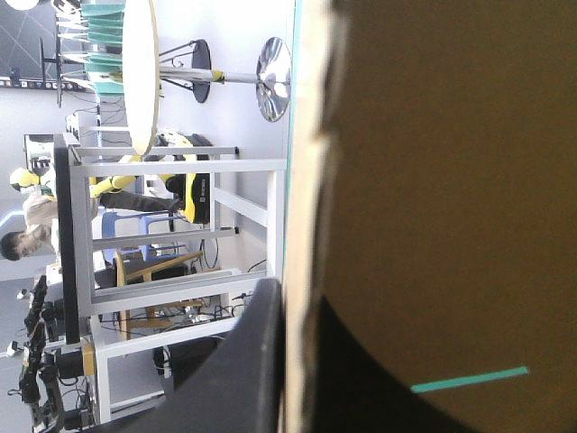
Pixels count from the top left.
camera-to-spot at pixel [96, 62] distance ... 3.06 m
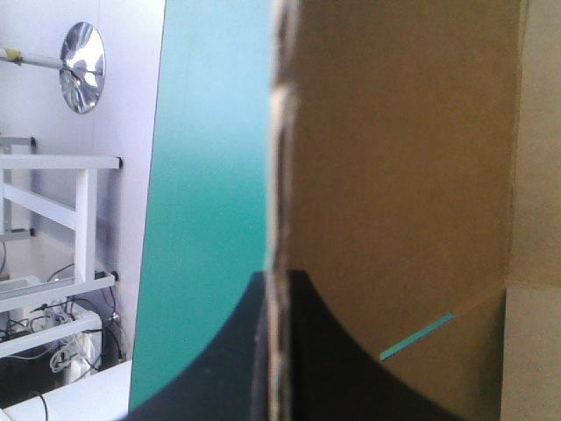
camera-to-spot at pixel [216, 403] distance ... 0.06 m
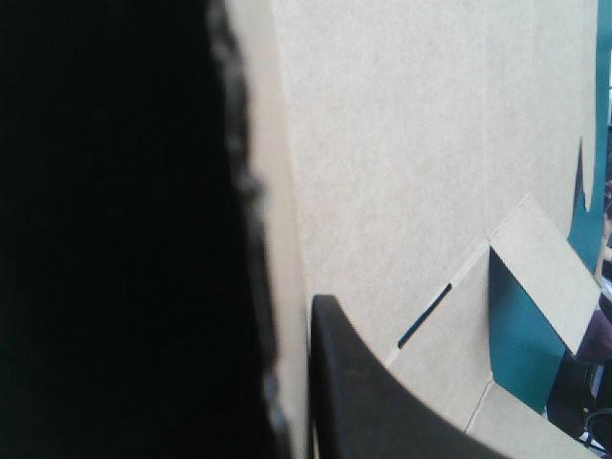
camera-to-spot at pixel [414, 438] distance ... 0.06 m
